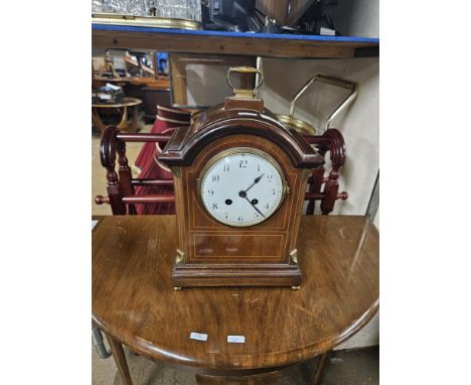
teleop here, will the white enamel clock dial fit between the pads at 200 mm open? Answer: yes
What is the true length of the mahogany clock case, not its size in pixels? Answer: 314 mm
What's the depth of the white enamel clock dial in this frame? Answer: 534 mm
What's the range from the camera to the mahogany clock case? Answer: 578 mm
